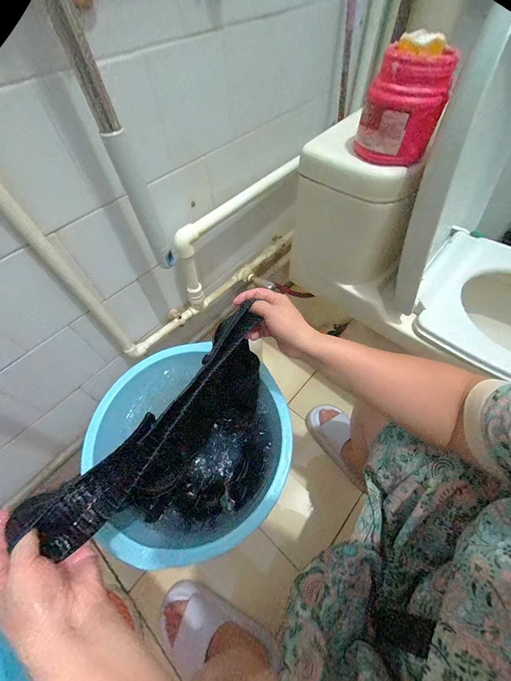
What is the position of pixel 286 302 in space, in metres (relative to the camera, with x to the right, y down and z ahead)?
(0.044, -0.053, 0.386)

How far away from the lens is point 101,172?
402mm

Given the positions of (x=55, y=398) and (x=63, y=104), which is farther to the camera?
(x=55, y=398)

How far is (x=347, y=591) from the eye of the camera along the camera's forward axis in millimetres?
367

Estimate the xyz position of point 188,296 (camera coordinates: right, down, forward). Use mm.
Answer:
(-163, -107, 669)

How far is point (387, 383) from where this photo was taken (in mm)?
344

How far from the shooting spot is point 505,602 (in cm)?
21.2

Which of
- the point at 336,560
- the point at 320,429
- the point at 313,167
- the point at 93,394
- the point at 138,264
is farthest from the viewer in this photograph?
the point at 320,429

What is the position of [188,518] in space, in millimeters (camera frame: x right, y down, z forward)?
(-106, 282, 433)

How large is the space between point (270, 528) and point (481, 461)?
0.575 m

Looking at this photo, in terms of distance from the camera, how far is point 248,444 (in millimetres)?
504

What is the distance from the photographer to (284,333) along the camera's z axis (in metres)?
0.370

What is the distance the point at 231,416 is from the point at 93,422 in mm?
246

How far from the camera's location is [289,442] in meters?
0.461

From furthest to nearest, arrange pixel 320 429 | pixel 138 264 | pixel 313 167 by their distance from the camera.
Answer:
pixel 320 429 → pixel 138 264 → pixel 313 167

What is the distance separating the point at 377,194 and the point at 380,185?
0.038ft

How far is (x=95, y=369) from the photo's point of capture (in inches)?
23.64

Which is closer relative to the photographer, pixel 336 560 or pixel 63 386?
pixel 336 560

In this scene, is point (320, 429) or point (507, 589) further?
point (320, 429)

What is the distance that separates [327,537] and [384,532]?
0.344 m

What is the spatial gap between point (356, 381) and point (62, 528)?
16.09 inches

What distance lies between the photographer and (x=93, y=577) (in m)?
0.245

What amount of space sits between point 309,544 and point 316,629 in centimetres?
37.8
